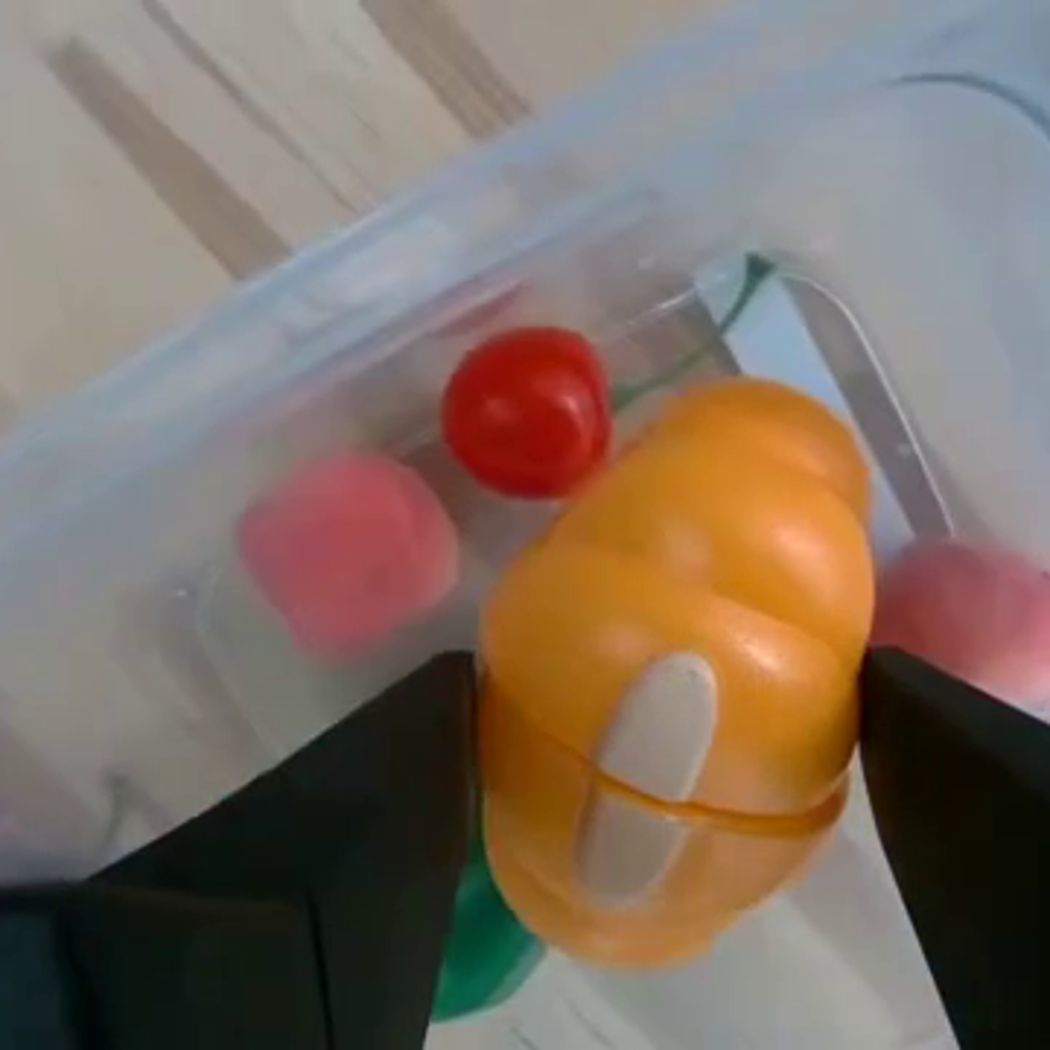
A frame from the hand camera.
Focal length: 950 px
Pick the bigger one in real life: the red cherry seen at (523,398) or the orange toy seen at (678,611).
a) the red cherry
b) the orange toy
b)

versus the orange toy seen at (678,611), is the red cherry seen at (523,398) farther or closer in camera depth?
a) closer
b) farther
b)

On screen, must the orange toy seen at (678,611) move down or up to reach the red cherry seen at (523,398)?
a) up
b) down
a)

